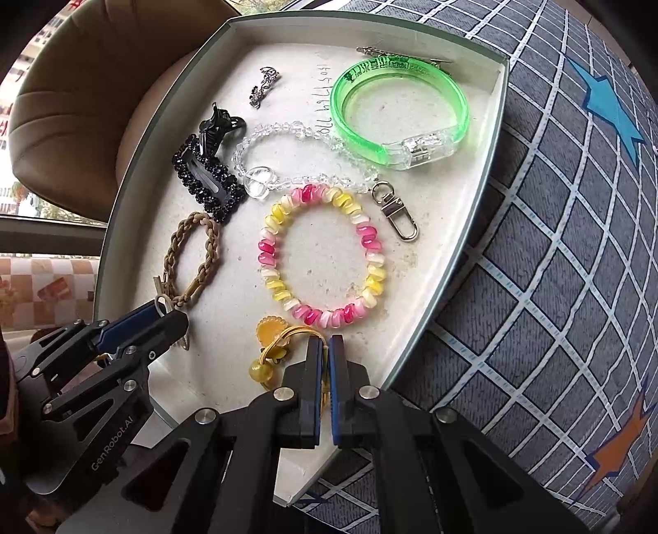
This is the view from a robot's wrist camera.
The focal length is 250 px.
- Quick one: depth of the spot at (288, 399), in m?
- 0.076 meters.
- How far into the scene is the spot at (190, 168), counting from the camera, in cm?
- I'd say 14.5 centimeters.
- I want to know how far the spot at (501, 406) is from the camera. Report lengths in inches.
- 4.3 inches, roughly.
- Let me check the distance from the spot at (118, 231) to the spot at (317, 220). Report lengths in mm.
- About 158 millimeters, straight-line.
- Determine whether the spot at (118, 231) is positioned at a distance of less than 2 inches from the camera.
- No.
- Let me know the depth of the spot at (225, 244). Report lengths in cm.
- Looks like 14.4 centimeters.
